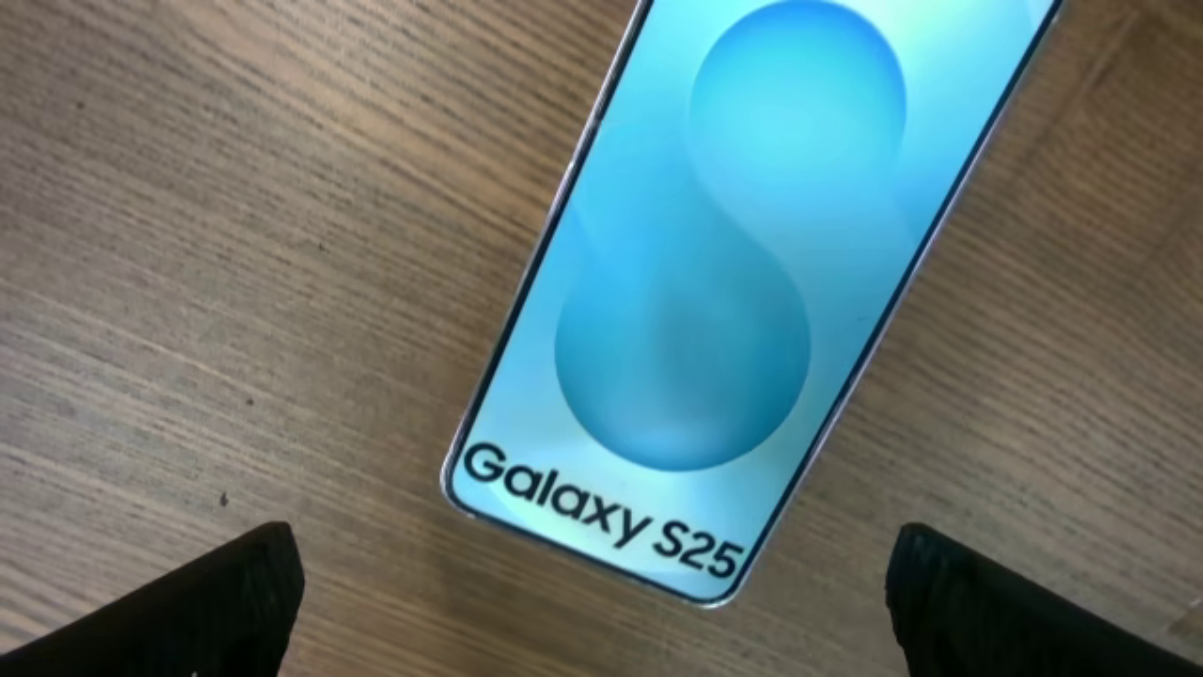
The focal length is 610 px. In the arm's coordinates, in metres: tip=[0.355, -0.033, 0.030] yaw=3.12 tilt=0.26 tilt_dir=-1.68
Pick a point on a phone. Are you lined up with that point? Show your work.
Phone: at (792, 121)
Where the gripper would land: (594, 469)
Error right in the image: about 0.037 m
Error up in the image: about 0.070 m
Image right, in the arm's axes = (cos(yaw), sin(yaw)) = (cos(3.12), sin(3.12)) = (-1.000, 0.022)
Image up, in the arm's axes = (-sin(yaw), cos(yaw)) = (-0.022, -1.000)
Move = error right * image right + error up * image up = 0.037 * (-1.000, 0.022) + 0.070 * (-0.022, -1.000) = (-0.039, -0.069) m
Target = tip + move = (0.355, -0.033) + (-0.039, -0.069) = (0.316, -0.102) m
Length of the move = sqrt((-0.039)^2 + (-0.069)^2) = 0.079 m
Lined up (within 0.02 m)? 0.079 >= 0.02, so no
